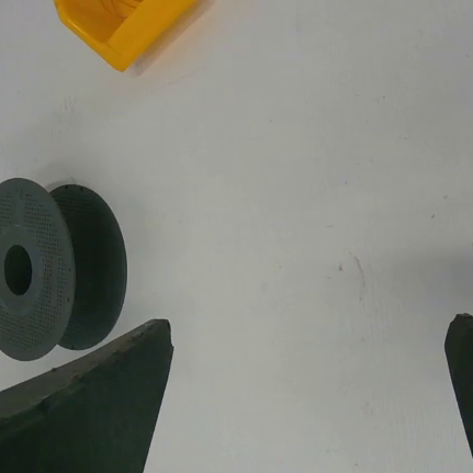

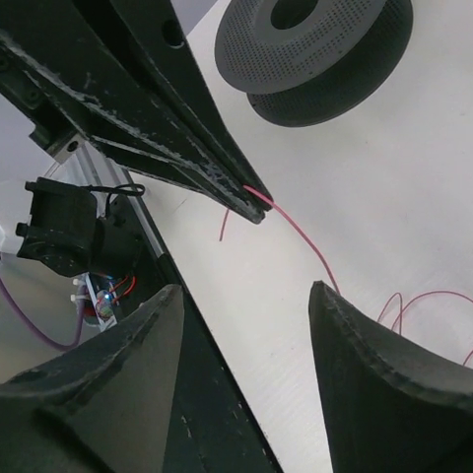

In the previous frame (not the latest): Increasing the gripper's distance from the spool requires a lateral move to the right.
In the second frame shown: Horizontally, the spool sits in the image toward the right.
